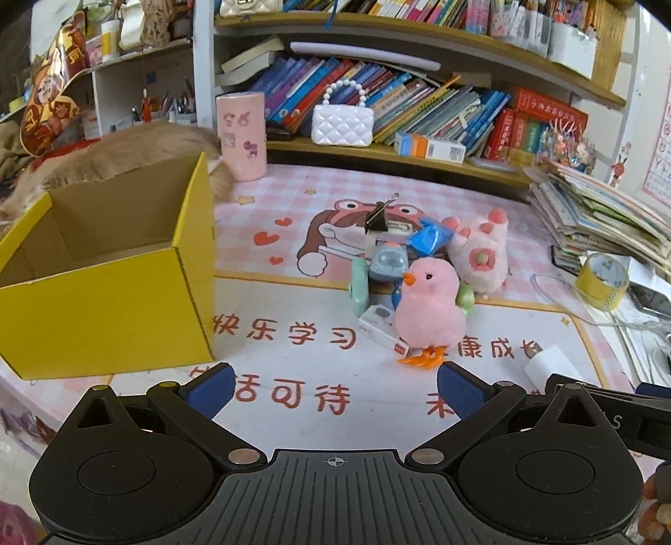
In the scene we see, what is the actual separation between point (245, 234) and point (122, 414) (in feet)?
1.166

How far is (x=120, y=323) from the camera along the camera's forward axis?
191 mm

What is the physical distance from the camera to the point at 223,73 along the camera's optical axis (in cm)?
54.7

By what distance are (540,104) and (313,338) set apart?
2.386 ft

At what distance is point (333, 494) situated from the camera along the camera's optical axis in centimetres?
4.9

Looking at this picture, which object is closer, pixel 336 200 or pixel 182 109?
pixel 336 200

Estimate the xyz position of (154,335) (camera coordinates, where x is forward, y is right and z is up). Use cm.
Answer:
(20.9, -14.0, -3.6)

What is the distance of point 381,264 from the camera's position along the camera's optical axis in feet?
0.999

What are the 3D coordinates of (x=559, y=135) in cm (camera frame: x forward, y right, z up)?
(49.7, 48.7, 33.6)

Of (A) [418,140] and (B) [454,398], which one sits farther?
(A) [418,140]

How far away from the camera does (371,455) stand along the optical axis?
61 mm

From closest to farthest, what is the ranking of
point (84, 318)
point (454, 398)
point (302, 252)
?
point (454, 398), point (84, 318), point (302, 252)

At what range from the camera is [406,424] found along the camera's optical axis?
0.720 ft

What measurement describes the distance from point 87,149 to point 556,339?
0.795m

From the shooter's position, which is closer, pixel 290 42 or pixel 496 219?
pixel 496 219

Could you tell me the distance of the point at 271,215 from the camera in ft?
1.446

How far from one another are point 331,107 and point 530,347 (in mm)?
543

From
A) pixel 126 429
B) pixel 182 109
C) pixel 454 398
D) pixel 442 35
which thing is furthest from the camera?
pixel 182 109

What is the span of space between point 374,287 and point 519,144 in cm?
62.4

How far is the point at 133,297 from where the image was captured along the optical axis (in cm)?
18.1

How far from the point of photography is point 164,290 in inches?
7.34

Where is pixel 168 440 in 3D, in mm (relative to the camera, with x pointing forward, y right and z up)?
(60, -40, -36)

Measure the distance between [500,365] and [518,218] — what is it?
377mm
